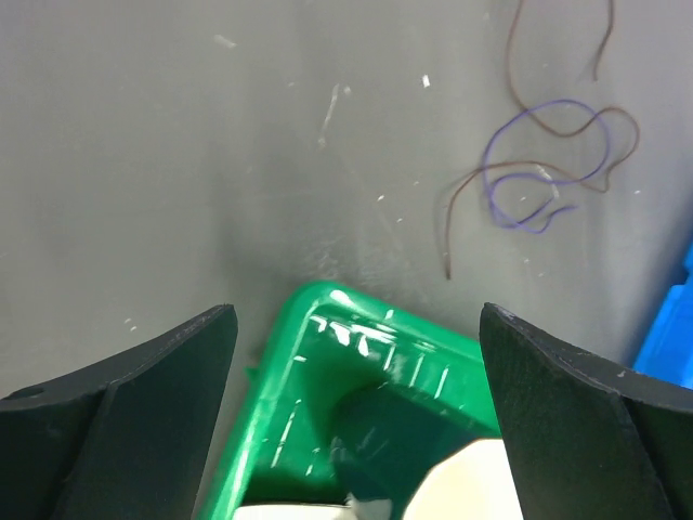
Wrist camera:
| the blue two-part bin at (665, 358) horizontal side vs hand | Right. |
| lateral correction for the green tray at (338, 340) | Left. |
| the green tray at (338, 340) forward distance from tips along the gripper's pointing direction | 6 cm. |
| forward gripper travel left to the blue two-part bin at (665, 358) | 10 cm. |
